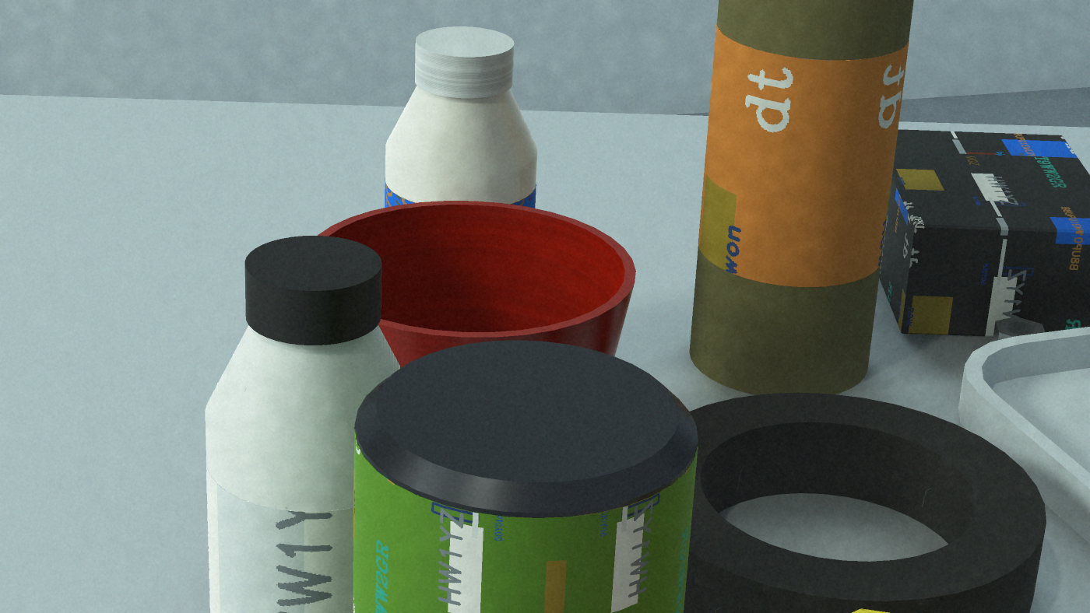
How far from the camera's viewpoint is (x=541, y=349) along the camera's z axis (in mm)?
421

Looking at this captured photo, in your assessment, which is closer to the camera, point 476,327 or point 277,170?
point 476,327

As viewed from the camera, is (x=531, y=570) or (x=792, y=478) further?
(x=792, y=478)

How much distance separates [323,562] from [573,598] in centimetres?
9.9

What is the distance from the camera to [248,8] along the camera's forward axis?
133.27 inches

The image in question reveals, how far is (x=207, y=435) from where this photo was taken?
466 millimetres

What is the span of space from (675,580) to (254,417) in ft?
0.356

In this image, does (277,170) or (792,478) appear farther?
(277,170)

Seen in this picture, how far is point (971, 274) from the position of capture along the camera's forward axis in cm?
71.0

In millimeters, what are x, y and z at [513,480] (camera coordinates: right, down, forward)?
(-6, 31, 372)

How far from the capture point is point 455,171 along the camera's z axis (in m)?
0.625

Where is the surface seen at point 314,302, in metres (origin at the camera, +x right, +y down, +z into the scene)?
(-0.049, -0.001, 0.444)

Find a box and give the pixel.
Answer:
(986, 232)

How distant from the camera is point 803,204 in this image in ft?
2.109

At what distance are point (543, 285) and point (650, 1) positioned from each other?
3.043m

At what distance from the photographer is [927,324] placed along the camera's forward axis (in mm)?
718

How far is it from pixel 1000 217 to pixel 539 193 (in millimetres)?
194

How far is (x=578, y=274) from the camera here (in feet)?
1.959
